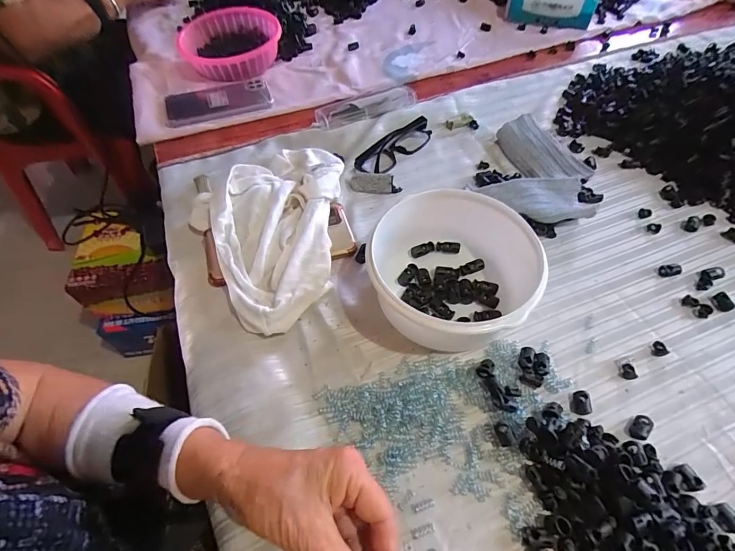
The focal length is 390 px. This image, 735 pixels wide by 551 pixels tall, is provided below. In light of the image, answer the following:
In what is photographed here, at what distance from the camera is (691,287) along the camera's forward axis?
423mm

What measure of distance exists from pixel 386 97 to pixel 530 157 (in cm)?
24.7

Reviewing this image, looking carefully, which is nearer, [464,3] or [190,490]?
[190,490]

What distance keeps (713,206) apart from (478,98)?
36.4 cm

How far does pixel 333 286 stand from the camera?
1.419ft

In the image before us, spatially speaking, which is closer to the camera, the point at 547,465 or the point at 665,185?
the point at 547,465

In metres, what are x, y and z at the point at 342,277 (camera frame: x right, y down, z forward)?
(-0.029, 0.003, 0.453)

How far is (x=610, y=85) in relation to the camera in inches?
24.44

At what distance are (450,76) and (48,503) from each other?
0.776 metres

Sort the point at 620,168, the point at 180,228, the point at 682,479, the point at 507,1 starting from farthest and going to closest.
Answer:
the point at 507,1 > the point at 620,168 > the point at 180,228 > the point at 682,479

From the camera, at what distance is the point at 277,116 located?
69.0cm

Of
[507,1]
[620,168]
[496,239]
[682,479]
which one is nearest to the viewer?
[682,479]

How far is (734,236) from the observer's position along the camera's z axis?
460 millimetres

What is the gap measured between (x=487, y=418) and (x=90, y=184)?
3.544 ft

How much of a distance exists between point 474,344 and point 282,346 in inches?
7.52

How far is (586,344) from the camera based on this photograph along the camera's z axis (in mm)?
390

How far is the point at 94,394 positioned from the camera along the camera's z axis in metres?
0.295

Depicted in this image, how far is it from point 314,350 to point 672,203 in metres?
0.480

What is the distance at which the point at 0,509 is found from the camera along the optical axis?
207 millimetres

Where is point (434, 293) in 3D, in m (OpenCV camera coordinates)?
(0.072, 0.020, 0.421)

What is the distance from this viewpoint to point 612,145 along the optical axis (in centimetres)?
56.0

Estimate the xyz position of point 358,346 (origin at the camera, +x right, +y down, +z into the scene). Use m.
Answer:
(-0.009, 0.071, 0.396)

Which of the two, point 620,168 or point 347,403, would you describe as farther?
point 620,168
